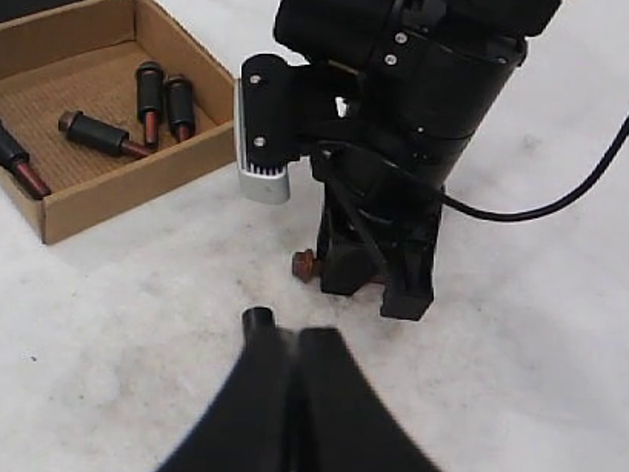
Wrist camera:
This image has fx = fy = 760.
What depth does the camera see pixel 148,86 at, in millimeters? About 516 millimeters
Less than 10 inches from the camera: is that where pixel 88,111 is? No
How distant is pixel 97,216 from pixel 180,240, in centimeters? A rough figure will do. About 5 centimeters
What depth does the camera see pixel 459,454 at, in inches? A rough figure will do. About 16 inches
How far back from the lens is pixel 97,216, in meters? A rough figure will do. About 0.45 meters
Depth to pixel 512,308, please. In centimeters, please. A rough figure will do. About 48 centimeters
